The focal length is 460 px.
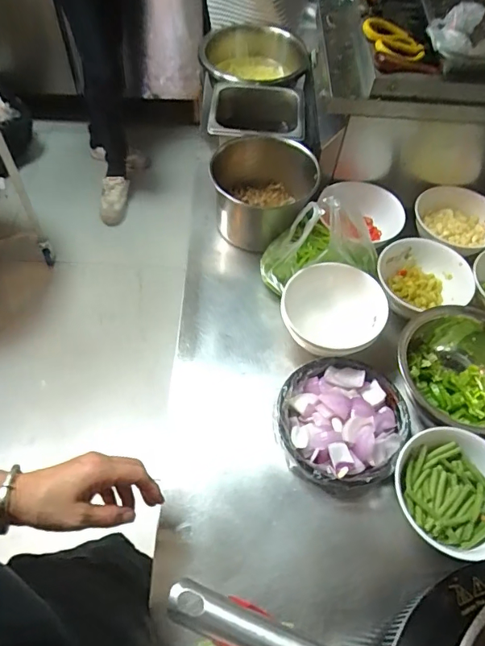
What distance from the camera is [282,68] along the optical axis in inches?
39.88

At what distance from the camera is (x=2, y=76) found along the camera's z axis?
2.260 metres

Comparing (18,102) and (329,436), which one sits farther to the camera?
(18,102)

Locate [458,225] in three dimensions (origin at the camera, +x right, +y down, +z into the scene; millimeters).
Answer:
(372, -169, 800)

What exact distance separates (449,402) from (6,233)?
5.261 ft

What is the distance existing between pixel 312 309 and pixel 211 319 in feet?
0.533

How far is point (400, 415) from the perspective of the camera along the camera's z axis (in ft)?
1.993

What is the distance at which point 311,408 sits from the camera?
1.992ft

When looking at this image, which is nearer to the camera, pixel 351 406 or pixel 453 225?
pixel 351 406

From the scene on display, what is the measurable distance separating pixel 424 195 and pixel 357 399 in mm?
404

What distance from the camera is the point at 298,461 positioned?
571 millimetres

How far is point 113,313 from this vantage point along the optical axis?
1.807 meters

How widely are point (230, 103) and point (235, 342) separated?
1.797 feet

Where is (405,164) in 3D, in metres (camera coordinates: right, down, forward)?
(0.285, -0.277, 0.811)

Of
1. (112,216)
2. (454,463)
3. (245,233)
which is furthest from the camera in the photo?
(112,216)

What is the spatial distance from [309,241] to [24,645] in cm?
63.6

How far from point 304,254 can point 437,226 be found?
0.252m

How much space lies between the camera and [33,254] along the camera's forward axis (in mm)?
1749

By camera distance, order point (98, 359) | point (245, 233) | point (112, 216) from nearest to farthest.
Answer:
point (245, 233) → point (98, 359) → point (112, 216)

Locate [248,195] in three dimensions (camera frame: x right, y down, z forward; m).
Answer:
(0.011, -0.242, 0.881)

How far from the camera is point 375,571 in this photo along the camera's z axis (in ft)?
1.787

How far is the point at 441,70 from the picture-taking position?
665 millimetres

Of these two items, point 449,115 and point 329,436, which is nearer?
point 329,436
